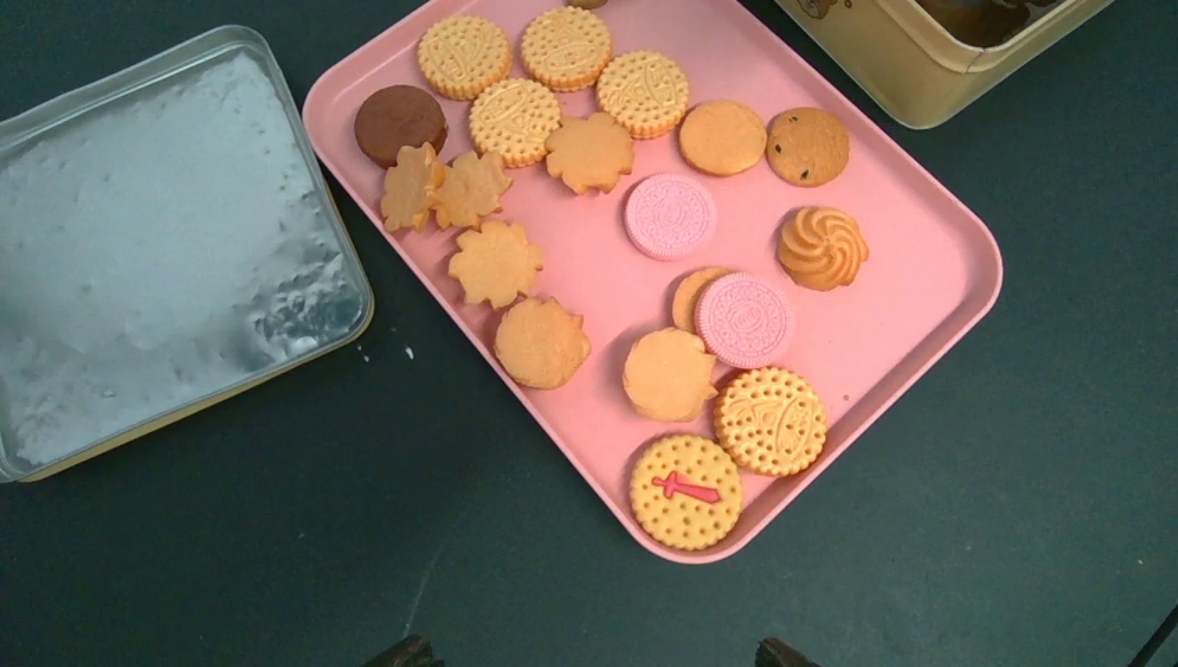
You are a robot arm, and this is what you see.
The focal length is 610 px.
Question: need width of the pink cookie located at (x=668, y=204)
Answer: 43 mm.

Question: Distance of the orange cookie located at (x=668, y=361) from the lens?
Answer: 264 mm.

Question: Is the orange cookie located at (x=668, y=361) more than 20 mm wide, edge to edge?
Answer: Yes.

Question: Determine whether the swirl cookie located at (x=824, y=250) is narrower than 68 mm.
Answer: Yes.

